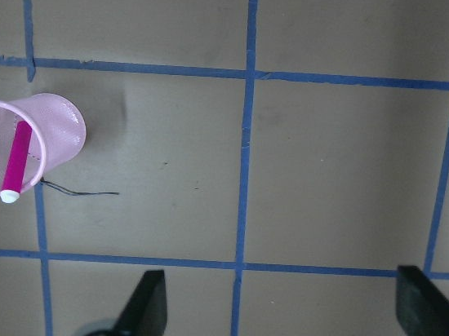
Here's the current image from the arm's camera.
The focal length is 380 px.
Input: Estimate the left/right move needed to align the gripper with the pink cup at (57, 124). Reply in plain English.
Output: Best guess: 209 millimetres left.
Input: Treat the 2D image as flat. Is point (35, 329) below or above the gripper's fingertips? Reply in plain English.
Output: In the 2D image, point (35, 329) is below the gripper's fingertips.
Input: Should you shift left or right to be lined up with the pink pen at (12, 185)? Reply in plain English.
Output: For the pink pen at (12, 185), it's left.
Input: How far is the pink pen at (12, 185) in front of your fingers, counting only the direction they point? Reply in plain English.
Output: 185 millimetres in the pointing direction.
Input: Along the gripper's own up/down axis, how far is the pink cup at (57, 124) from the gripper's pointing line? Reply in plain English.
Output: Just 49 millimetres up.
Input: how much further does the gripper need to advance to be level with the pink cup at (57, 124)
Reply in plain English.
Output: 231 millimetres from the fingertips.
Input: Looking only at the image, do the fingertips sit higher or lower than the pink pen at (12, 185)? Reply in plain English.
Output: The fingertips are lower in the image.
